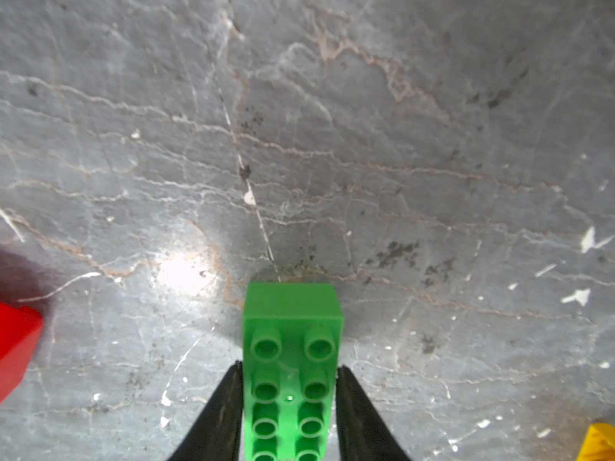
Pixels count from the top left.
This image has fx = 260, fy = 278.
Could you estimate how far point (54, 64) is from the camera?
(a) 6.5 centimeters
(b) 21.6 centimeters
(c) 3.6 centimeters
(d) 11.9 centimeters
(a) 6.5 centimeters
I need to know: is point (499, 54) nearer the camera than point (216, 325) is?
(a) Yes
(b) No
(a) Yes
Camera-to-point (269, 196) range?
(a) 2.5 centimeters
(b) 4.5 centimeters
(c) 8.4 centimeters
(c) 8.4 centimeters
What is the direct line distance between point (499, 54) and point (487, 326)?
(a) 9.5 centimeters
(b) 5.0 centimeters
(a) 9.5 centimeters
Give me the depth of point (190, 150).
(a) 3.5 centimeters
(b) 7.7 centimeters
(b) 7.7 centimeters
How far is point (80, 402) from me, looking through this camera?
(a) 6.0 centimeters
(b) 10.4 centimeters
(b) 10.4 centimeters
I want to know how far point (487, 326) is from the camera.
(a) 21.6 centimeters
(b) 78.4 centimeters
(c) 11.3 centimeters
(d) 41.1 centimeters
(c) 11.3 centimeters
